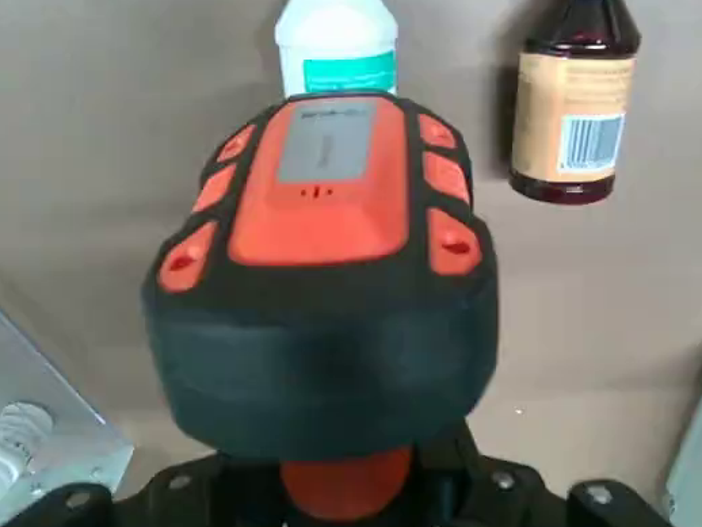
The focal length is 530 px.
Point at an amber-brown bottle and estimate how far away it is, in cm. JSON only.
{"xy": [584, 41], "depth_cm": 18.5}
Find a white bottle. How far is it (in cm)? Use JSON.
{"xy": [335, 27], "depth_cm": 17.9}
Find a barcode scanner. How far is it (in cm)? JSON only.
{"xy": [316, 348], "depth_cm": 7.2}
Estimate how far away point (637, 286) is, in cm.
28.6
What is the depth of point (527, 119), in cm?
20.6
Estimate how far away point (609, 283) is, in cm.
28.4
